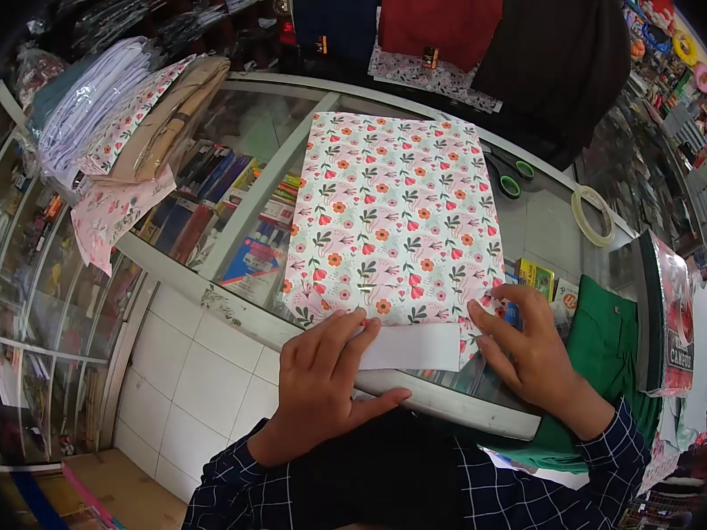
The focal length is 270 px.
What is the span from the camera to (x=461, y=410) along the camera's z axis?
212 mm

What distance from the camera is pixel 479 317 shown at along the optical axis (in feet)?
0.767

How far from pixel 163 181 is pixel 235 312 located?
229 mm

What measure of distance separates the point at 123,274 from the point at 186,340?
54.6 centimetres

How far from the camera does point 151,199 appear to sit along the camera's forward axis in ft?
0.944

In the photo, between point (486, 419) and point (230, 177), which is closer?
point (486, 419)

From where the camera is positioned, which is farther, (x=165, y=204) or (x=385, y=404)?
(x=165, y=204)

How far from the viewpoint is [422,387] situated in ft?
0.721

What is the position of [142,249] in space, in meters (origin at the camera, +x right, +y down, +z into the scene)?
(-0.254, -0.021, 0.255)

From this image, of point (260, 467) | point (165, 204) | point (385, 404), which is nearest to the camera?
point (385, 404)

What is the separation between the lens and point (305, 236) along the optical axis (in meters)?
0.267

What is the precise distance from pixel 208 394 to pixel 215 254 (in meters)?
1.374

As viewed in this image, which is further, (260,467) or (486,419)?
(260,467)

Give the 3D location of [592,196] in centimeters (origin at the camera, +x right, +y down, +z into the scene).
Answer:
(38.2, -11.5, 29.8)

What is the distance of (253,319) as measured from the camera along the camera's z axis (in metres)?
0.239

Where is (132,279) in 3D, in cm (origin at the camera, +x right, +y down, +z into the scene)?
(-125.7, 7.0, 116.1)

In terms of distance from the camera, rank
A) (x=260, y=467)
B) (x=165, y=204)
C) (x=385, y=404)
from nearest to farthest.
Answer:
(x=385, y=404) < (x=260, y=467) < (x=165, y=204)

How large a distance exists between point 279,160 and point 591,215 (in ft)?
1.580

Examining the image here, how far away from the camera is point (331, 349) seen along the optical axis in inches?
8.05

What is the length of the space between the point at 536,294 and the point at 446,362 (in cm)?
10.3

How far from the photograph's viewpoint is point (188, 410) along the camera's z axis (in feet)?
3.794

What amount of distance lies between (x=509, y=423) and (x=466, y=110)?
71.56 inches

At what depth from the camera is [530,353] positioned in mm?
186
